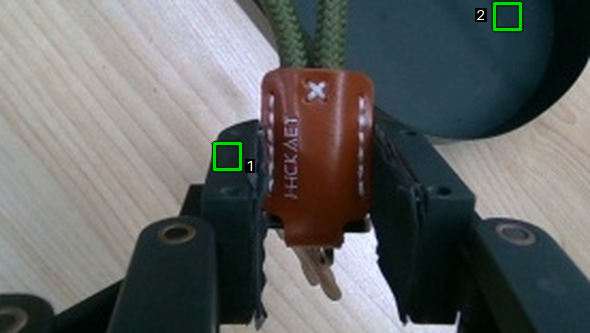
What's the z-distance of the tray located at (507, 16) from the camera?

25.5 centimeters

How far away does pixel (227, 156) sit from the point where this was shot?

8.6 centimeters

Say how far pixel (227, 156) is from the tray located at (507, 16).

22.8 centimeters

